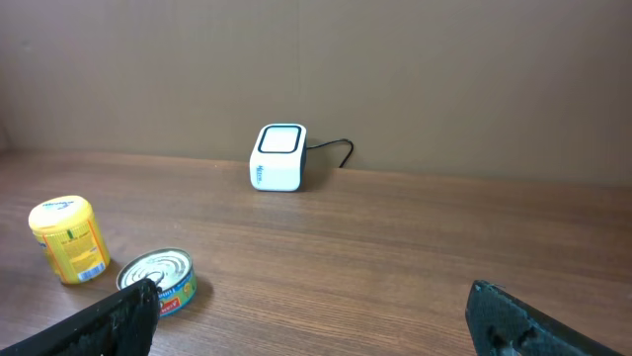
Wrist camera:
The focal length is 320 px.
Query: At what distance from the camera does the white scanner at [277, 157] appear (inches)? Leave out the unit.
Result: 21.5
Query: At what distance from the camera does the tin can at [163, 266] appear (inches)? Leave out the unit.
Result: 13.6
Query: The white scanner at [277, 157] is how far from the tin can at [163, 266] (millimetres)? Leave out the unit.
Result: 261
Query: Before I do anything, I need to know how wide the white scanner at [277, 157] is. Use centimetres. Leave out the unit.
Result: 9.4
